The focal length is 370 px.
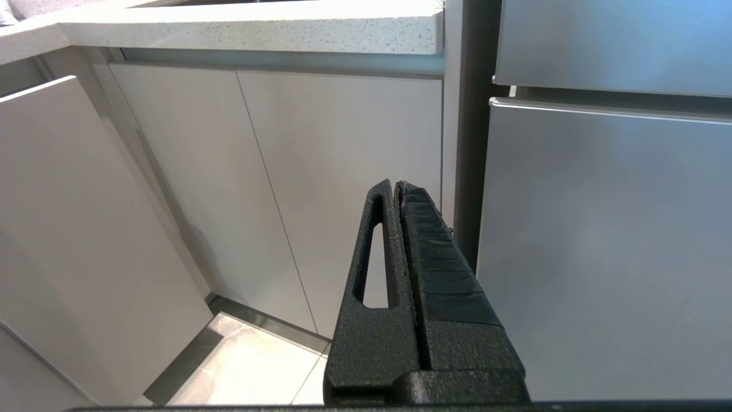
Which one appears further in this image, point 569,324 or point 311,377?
point 311,377

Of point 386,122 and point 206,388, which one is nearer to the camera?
point 386,122

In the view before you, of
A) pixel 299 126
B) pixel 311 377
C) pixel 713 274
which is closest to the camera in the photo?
pixel 713 274

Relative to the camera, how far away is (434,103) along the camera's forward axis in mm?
442

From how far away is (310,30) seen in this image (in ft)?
1.408

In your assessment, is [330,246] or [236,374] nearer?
[330,246]

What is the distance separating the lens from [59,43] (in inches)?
24.67

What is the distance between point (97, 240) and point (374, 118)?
0.594 m

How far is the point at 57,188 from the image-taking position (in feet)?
2.042

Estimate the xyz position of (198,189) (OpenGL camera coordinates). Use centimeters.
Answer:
(-35.4, 3.9, -76.9)

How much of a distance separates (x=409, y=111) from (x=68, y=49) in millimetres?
632

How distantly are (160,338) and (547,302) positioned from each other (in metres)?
0.852

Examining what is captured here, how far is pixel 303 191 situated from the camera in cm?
63.2

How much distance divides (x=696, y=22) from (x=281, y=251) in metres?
0.701

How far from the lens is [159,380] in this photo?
964 millimetres

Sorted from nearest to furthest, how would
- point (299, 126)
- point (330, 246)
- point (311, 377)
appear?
point (299, 126), point (330, 246), point (311, 377)

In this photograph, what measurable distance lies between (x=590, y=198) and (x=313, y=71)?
1.205 feet

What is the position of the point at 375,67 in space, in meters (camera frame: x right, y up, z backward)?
(0.010, 0.174, -0.456)

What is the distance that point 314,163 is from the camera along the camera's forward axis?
0.583 m

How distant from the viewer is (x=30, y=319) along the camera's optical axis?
2.047 ft

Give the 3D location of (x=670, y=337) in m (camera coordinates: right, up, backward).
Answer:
(0.302, -0.128, -0.360)

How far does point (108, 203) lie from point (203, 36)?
16.04 inches

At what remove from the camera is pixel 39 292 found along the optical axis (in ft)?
2.059
